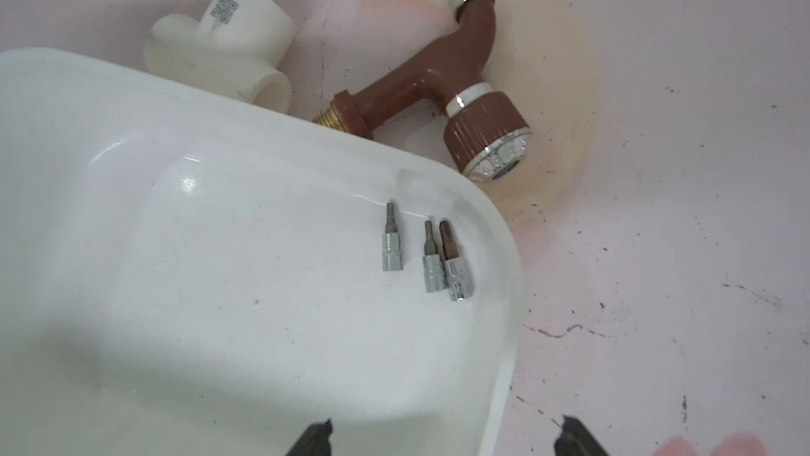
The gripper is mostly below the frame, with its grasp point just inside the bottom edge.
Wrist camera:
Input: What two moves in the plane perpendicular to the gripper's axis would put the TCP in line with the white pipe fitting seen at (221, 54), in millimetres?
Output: Left: 103 mm; up: 67 mm.
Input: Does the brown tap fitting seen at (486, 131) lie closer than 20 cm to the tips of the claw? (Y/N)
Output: Y.
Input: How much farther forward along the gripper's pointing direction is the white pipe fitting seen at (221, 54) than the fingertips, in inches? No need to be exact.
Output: Approximately 5 in.
